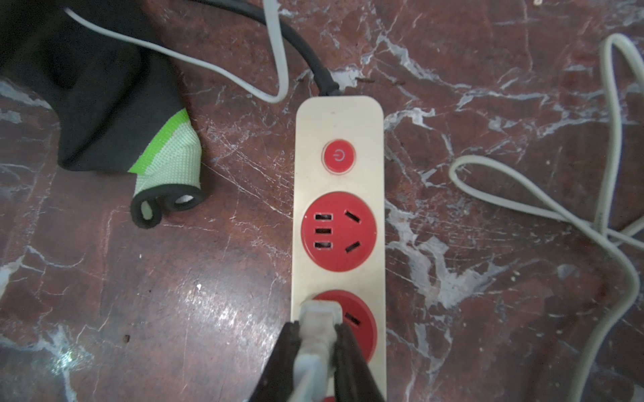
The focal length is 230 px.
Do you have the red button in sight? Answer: yes
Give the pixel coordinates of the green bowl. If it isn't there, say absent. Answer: absent
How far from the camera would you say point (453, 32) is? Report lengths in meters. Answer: 0.148
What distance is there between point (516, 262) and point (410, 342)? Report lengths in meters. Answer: 0.076
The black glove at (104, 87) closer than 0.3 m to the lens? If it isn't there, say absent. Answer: yes
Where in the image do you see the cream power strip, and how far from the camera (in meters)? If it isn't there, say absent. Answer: (339, 122), 0.117 m
